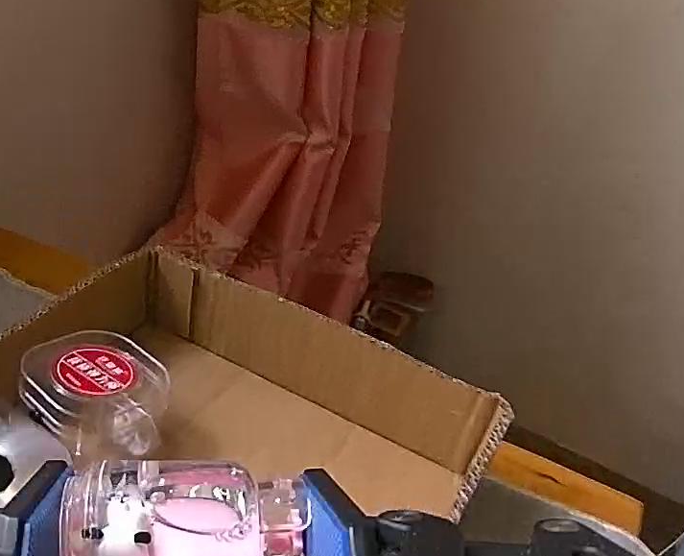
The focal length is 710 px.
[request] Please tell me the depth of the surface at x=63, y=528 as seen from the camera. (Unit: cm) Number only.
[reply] 11.1
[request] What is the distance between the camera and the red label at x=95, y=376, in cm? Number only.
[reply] 36.1
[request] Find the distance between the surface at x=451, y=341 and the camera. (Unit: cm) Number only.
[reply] 121.1
